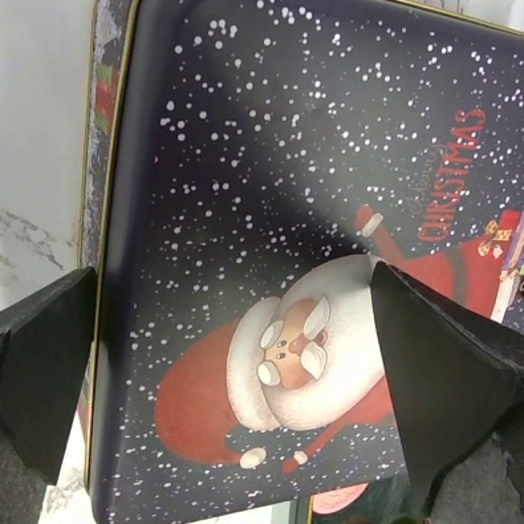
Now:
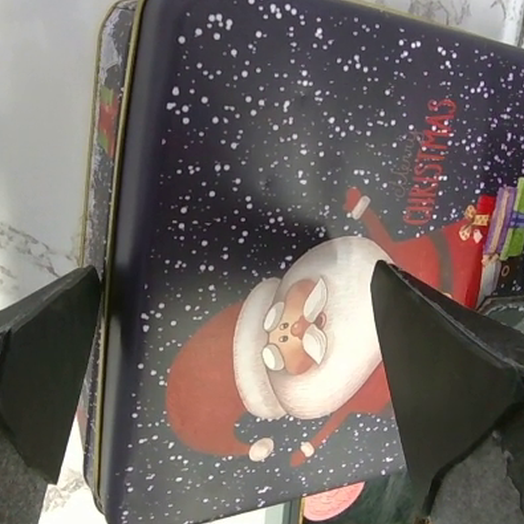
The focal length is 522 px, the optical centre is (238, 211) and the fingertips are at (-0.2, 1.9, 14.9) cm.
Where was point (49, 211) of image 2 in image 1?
[48, 197]
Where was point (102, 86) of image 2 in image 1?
[99, 65]
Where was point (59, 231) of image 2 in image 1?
[58, 217]
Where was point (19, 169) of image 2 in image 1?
[16, 150]
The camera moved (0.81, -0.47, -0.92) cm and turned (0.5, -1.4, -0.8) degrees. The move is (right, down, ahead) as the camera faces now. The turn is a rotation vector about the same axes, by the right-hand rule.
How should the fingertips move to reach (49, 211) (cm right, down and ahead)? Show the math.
Match in image 1: (48, 197)
Lens distortion: small
With the camera's turn undone = (48, 197) rotated by (-0.5, 1.4, 0.8) degrees = (63, 199)
Shift in x = 63 − 49 = 14 px
Pixels from centre = 63 − 238 = -175 px
Depth = (focal length × move right − pixels from centre × move ahead) ÷ shift = (522 × 0.81 − (-175) × (-0.92)) ÷ 14 = (422.82 − 161) ÷ 14 = 261.82 ÷ 14 = 18.7 cm
Right of the camera = (x − centre x) × depth ÷ focal length = (49 − 238) × 18.7 ÷ 522 = -6.8 cm
Down from the camera = (y − centre y) × depth ÷ focal length = (211 − 211) × 18.7 ÷ 522 = 0.0 cm
From the fingertips = (right, down, depth) − fingertips = (-6.8, 0.0, 18.7) − (-0.2, 1.9, 14.9) = (-6.6, -1.9, 3.8) cm
Between the fingers? no
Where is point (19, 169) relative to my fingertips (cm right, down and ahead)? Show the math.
Match in image 1: (16, 150)
Lens distortion: small
With the camera's turn undone = (16, 150) rotated by (-0.5, 1.4, 0.8) degrees = (32, 152)
Shift in y = 152 − 169 = -17 px
Pixels from centre = 152 − 211 = -59 px
Depth = (focal length × move down − pixels from centre × move ahead) ÷ shift = (522 × (-0.47) − (-59) × (-0.92)) ÷ (-17) = (-245.34 − 54.28) ÷ (-17) = -299.62 ÷ (-17) = 17.6 cm
Right of the camera = (x − centre x) × depth ÷ focal length = (19 − 238) × 17.6 ÷ 522 = -7.4 cm
Down from the camera = (y − centre y) × depth ÷ focal length = (169 − 211) × 17.6 ÷ 522 = -1.4 cm
From the fingertips = (right, down, depth) − fingertips = (-7.4, -1.4, 17.6) − (-0.2, 1.9, 14.9) = (-7.2, -3.3, 2.7) cm
Between the fingers? no
